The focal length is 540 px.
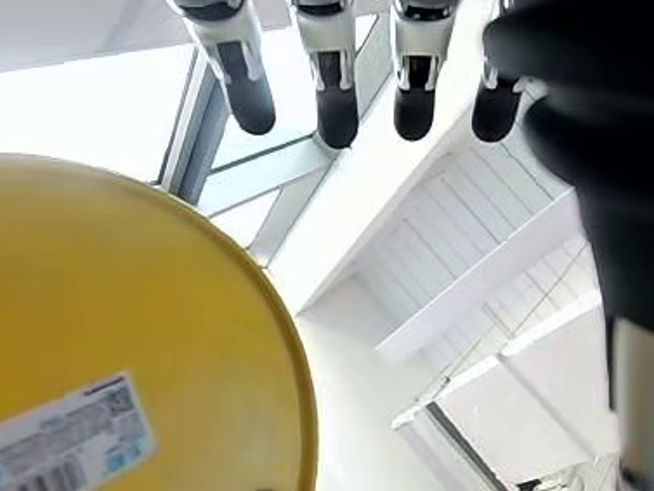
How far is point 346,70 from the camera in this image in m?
0.171

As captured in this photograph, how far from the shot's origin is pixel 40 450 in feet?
0.572

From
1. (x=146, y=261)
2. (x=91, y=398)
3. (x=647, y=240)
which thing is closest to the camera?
(x=647, y=240)

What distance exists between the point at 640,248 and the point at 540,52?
0.025 metres

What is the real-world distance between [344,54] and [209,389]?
0.128 meters

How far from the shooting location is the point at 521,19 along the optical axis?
0.061 meters

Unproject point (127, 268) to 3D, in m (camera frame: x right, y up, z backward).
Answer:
(-0.070, -0.008, -0.207)

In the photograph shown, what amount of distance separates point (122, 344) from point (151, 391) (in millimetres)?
19

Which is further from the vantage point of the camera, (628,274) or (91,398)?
(91,398)

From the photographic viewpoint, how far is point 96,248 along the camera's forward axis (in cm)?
20.5

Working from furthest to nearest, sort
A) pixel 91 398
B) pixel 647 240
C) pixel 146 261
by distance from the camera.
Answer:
pixel 146 261 > pixel 91 398 > pixel 647 240

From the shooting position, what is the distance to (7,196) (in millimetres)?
196

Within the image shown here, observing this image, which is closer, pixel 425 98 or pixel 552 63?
pixel 552 63

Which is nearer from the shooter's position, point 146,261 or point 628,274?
point 628,274

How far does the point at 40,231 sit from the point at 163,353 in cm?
5.7

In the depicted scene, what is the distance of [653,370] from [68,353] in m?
0.179

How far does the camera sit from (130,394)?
0.193m

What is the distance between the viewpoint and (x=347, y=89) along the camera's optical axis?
176mm

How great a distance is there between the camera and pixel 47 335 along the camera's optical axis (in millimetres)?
187

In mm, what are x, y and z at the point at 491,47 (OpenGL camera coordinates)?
(22, 26, -69)

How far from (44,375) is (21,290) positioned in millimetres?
28

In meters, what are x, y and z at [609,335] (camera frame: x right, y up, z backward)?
(0.033, -0.010, -0.058)

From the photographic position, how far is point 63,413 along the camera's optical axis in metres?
0.181
